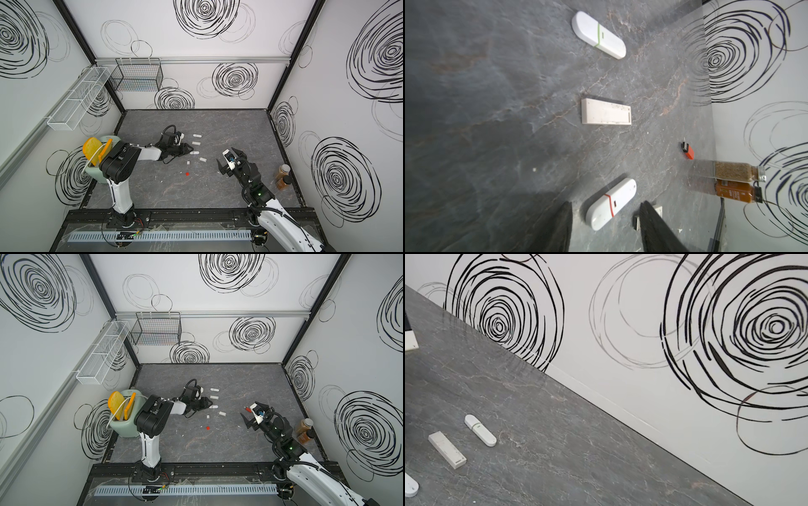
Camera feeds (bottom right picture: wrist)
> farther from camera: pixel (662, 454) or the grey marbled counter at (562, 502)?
Pixel (662, 454).
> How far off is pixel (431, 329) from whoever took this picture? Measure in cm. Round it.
Approximately 54 cm.
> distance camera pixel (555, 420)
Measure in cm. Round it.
Approximately 50 cm.
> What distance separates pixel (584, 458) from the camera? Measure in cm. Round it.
Approximately 46 cm.
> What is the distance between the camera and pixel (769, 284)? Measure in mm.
Approximately 557 mm.
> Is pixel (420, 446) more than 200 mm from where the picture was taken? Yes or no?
Yes.
